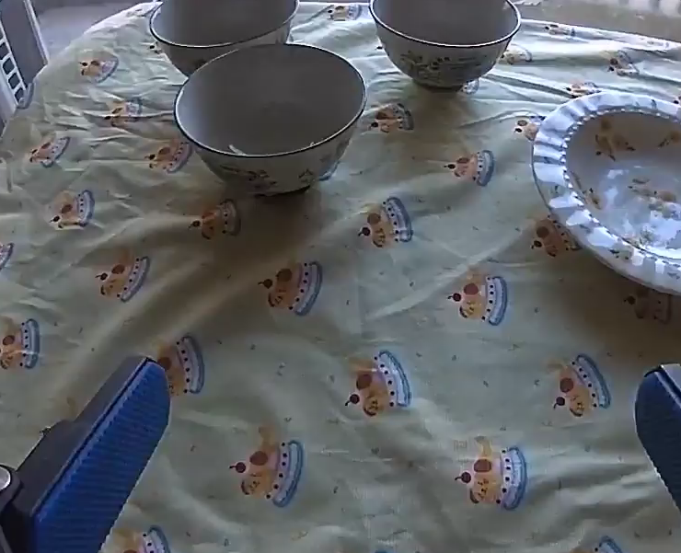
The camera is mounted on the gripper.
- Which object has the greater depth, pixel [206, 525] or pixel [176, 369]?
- pixel [176, 369]
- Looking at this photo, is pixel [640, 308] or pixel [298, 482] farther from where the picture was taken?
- pixel [640, 308]
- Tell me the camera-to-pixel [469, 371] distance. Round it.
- 0.32 m
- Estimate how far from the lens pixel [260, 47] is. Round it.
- 0.39 m
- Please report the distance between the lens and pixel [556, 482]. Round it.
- 0.27 m
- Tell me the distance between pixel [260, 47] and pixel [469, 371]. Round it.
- 0.27 m
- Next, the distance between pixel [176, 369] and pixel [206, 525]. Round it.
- 0.09 m
